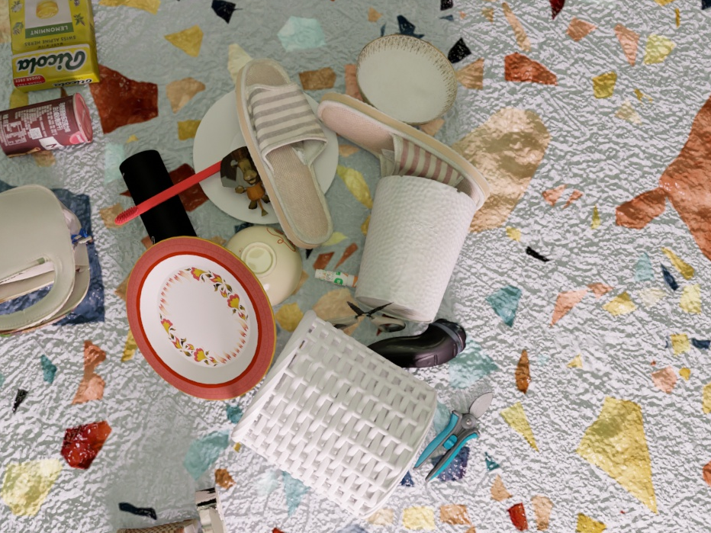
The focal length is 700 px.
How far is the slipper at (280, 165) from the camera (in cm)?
95.1
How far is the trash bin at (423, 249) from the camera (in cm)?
91.5
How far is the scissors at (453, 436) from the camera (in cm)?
94.2
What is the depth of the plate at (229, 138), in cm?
100.8
